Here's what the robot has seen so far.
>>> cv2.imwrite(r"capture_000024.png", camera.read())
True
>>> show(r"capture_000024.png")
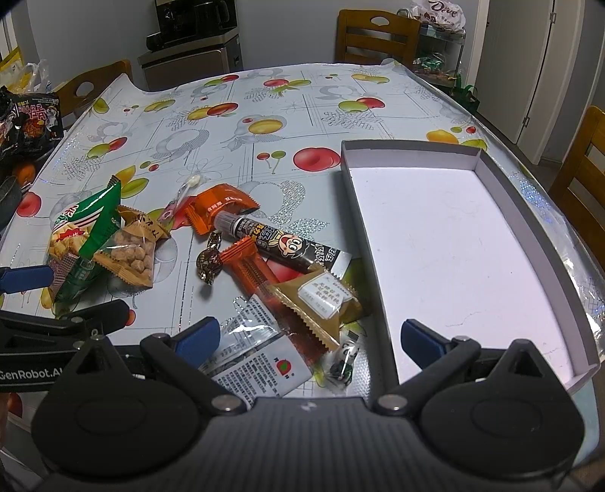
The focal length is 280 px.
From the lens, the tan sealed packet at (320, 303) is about 7 in away.
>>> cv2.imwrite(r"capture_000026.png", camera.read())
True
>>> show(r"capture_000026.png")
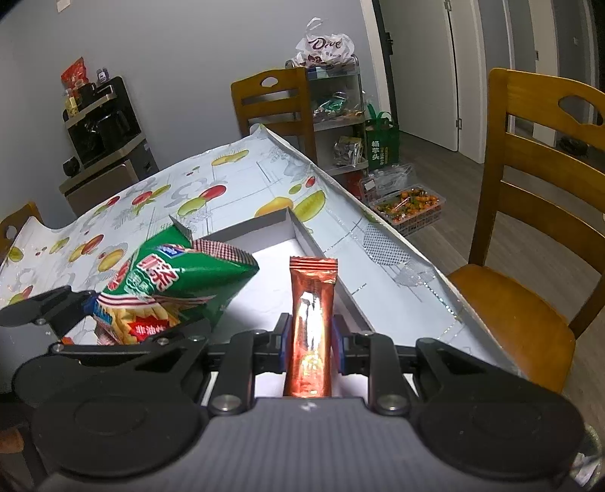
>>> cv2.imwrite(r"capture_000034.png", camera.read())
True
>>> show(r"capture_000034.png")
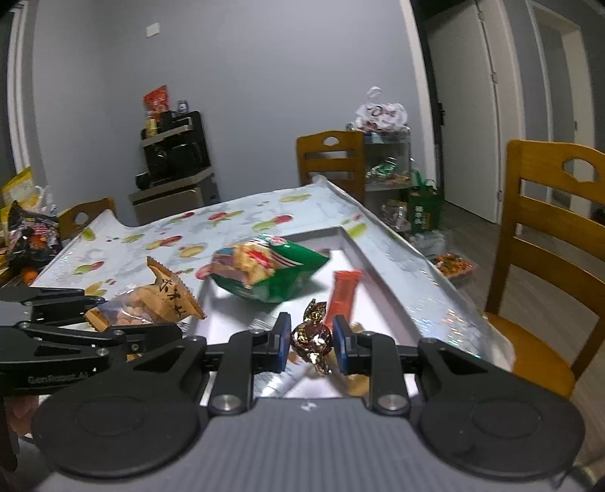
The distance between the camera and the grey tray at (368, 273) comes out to 12 in.
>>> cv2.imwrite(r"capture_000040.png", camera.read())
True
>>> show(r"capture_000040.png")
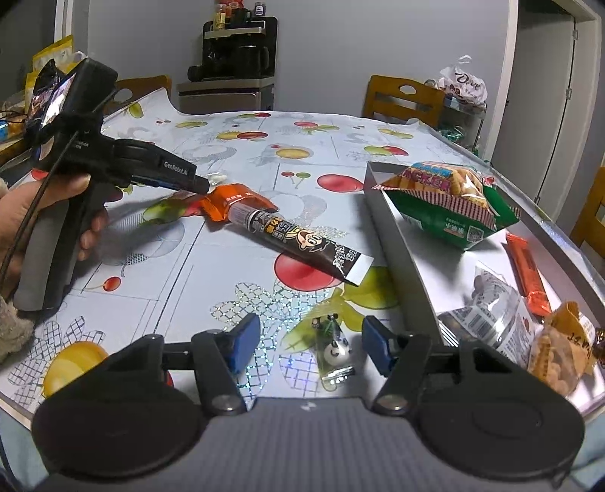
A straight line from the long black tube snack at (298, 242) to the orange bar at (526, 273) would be 9 in long.
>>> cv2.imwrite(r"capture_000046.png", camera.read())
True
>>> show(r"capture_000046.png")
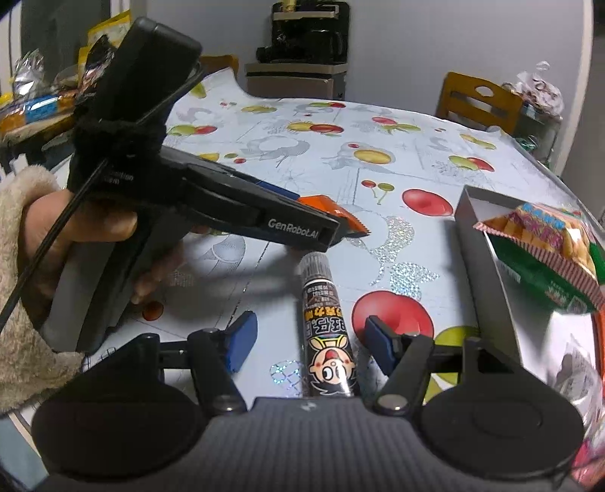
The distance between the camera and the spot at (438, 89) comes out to 46 in.
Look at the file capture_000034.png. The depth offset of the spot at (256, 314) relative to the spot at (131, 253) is -12 in.
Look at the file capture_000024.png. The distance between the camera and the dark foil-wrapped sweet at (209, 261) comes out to 9 in.
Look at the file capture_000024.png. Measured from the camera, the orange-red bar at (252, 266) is 9 in away.
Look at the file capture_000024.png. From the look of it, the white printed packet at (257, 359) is 7 in from the camera.
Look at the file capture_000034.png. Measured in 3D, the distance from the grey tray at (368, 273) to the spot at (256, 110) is 58 in.
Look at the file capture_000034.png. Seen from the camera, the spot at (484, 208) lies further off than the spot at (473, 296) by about 35 in.
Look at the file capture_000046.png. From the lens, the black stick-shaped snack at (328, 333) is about 5 in away.
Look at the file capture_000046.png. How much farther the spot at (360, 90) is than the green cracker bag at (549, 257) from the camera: 46 in.
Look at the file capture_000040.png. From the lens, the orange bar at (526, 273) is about 8 in away.
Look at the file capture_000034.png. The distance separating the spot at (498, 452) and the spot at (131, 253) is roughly 30 in.
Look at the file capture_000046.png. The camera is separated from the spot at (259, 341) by 6 in.
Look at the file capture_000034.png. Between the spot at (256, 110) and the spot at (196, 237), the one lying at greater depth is the spot at (256, 110).
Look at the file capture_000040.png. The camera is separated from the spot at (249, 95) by 42 in.
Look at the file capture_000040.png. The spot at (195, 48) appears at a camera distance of 48 in.
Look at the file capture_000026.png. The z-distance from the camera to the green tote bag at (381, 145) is 57 in.
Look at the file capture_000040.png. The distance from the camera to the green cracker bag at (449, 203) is 8 in.
